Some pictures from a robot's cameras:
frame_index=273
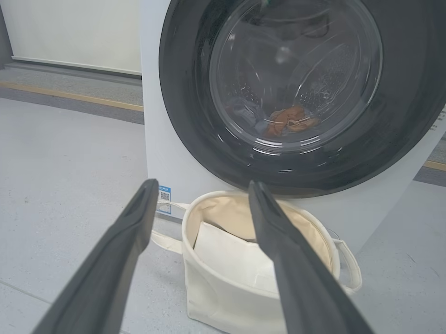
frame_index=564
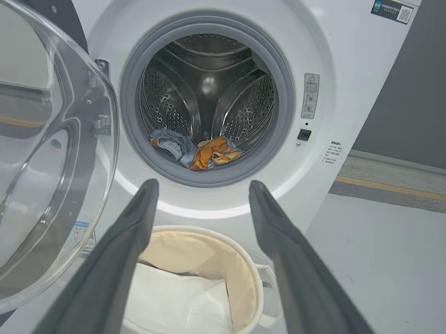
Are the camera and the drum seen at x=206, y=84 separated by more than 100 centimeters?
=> No
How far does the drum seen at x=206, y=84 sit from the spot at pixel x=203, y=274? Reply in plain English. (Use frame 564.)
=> The 3D distance between the spot at pixel x=203, y=274 and the drum seen at x=206, y=84 comes to 55.4 centimeters.
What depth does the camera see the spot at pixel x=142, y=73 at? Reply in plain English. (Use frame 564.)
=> The spot at pixel x=142, y=73 lies at roughly 39.2 centimeters from the camera.
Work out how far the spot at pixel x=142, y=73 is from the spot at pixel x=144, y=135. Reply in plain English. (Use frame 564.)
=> The Euclidean distance from the spot at pixel x=142, y=73 to the spot at pixel x=144, y=135 measures 13.4 centimeters.
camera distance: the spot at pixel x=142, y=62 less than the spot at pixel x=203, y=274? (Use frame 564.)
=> Yes
